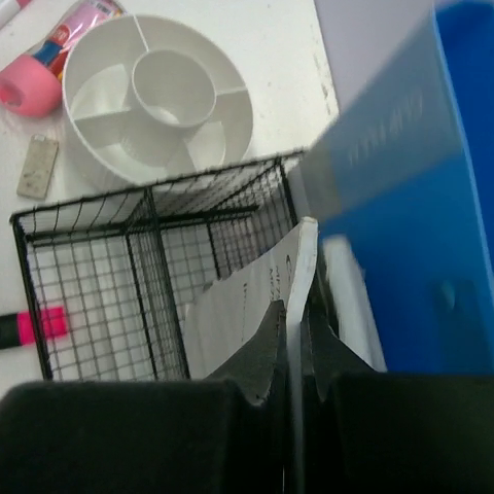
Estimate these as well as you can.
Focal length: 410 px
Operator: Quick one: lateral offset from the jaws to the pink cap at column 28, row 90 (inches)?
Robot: Left by 8.4 in
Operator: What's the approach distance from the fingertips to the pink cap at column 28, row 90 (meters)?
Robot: About 0.231 m
